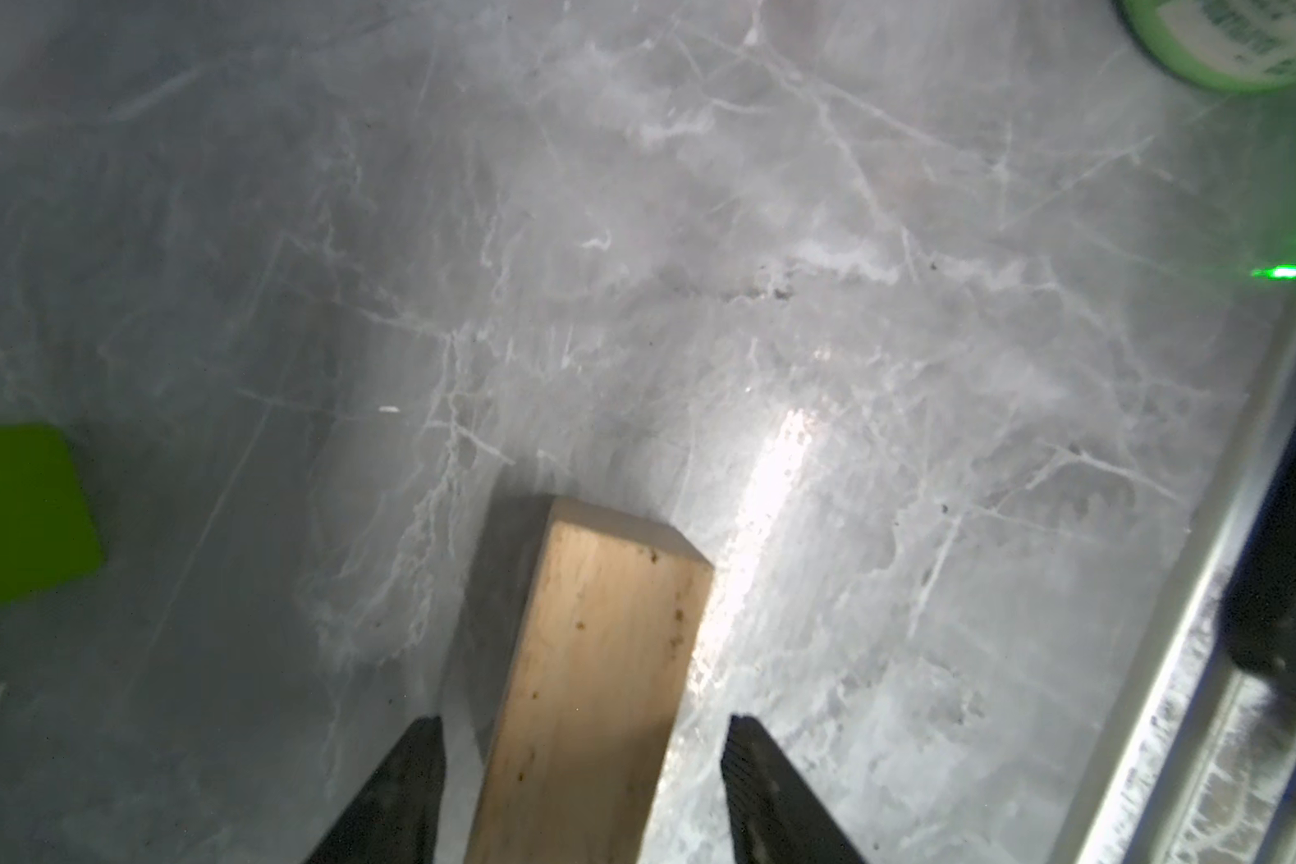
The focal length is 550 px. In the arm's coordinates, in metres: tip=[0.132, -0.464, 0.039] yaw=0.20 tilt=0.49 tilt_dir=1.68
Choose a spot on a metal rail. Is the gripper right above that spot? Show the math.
Metal rail: at (1185, 603)
Spot straight below the gripper: (605, 742)
Error right in the image ≈ 0.136 m
Error up in the image ≈ 0.012 m
Image right, in the arm's axes = (cos(yaw), sin(yaw)) = (cos(0.20), sin(0.20)) = (0.980, 0.199)
Image up, in the arm's axes = (-sin(yaw), cos(yaw)) = (-0.199, 0.980)
Move = error right * image right + error up * image up = 0.136 * (0.980, 0.199) + 0.012 * (-0.199, 0.980) = (0.131, 0.039) m
Goal = tip + move = (0.132, -0.464) + (0.131, 0.039) = (0.263, -0.425) m
Distance to move = sqrt(0.131^2 + 0.039^2) = 0.137 m
Lined up (within 0.02 m)? 0.137 >= 0.02, so no
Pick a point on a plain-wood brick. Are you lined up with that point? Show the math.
Plain-wood brick: at (593, 706)
Spot straight below the gripper: (605, 742)
Error right in the image ≈ -0.002 m
Error up in the image ≈ 0.010 m
Image right, in the arm's axes = (cos(yaw), sin(yaw)) = (cos(0.20), sin(0.20)) = (0.980, 0.199)
Image up, in the arm's axes = (-sin(yaw), cos(yaw)) = (-0.199, 0.980)
Move = error right * image right + error up * image up = -0.002 * (0.980, 0.199) + 0.010 * (-0.199, 0.980) = (-0.004, 0.009) m
Goal = tip + move = (0.132, -0.464) + (-0.004, 0.009) = (0.128, -0.455) m
Distance to move = sqrt((-0.004)^2 + 0.009^2) = 0.010 m
Lined up (within 0.02 m)? 0.010 < 0.02, so yes
